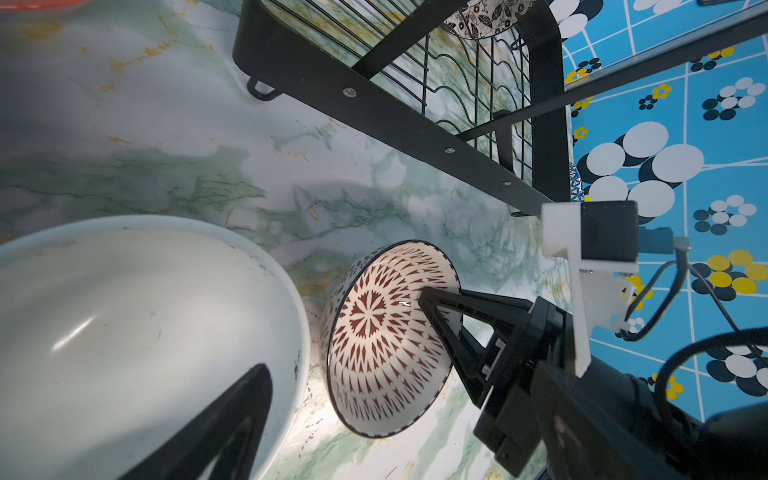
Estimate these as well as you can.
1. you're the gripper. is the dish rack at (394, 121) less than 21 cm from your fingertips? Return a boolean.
true
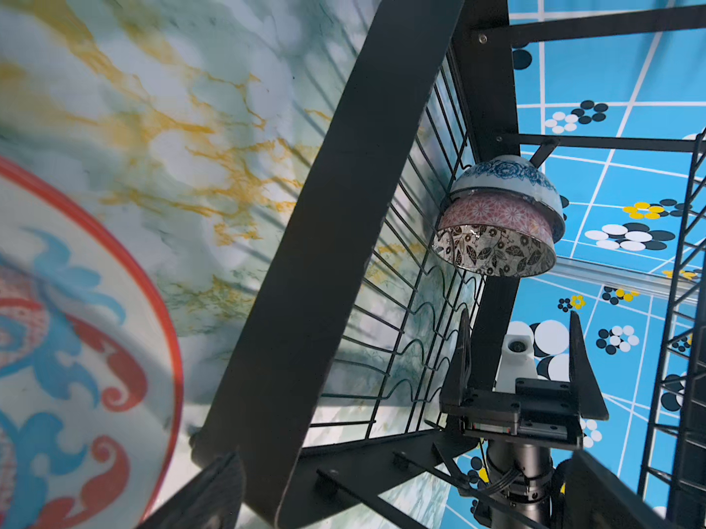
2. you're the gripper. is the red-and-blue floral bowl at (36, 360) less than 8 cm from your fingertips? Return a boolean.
false
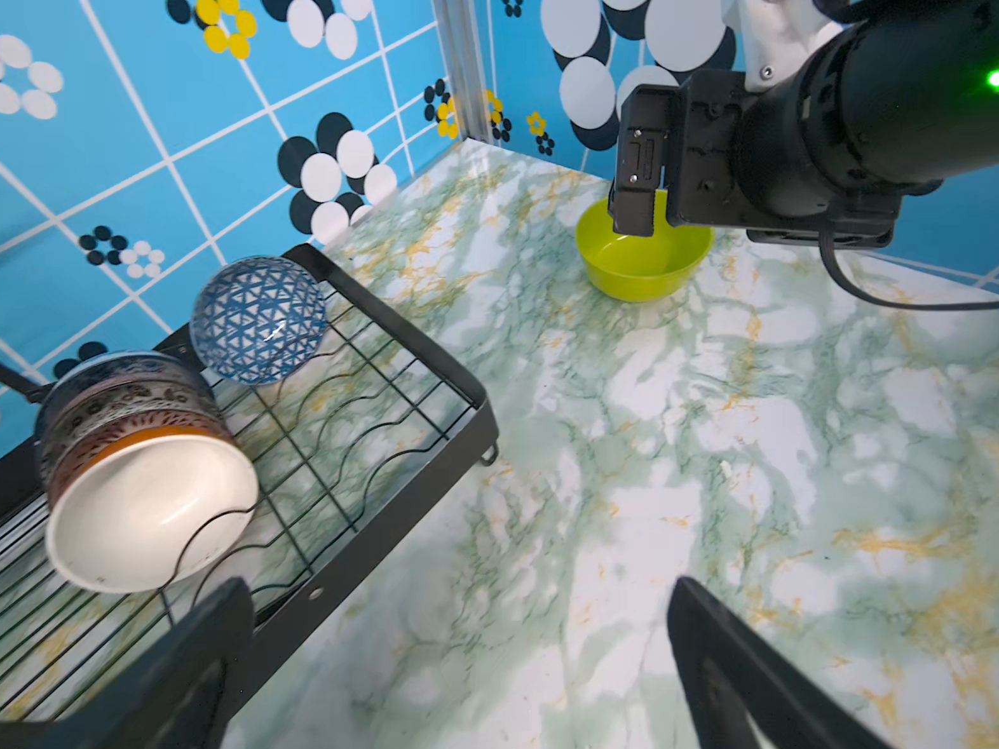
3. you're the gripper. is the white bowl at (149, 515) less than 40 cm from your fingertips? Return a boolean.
true
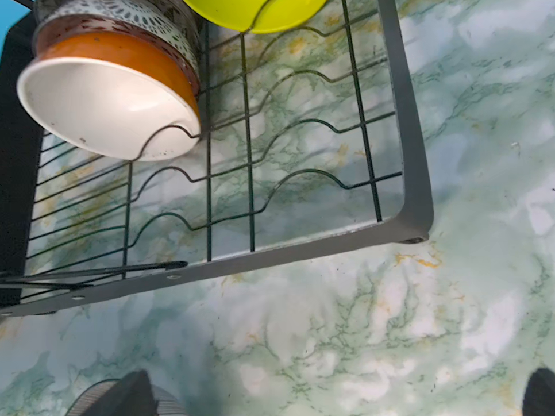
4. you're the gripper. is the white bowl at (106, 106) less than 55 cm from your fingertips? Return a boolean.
true
